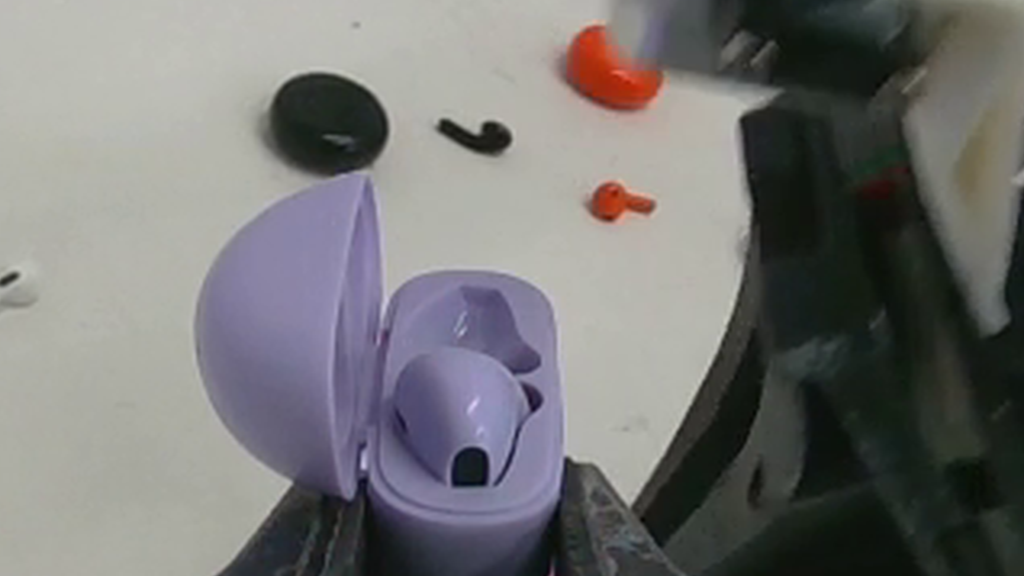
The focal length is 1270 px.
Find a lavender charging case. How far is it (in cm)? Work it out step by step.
Position in the image: (433, 400)
Opposite edges: (262, 216), (550, 554)
Size in pixels = sqrt((550 - 262)^2 + (554 - 216)^2) = 444 px
Real size ≈ 4.7 cm
Depth = focal length * real size / size in pixels = 1270 * 4.7 / 444 = 13.4 cm
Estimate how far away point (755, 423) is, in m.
0.222
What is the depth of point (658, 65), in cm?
15.5
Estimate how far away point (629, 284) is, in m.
0.528
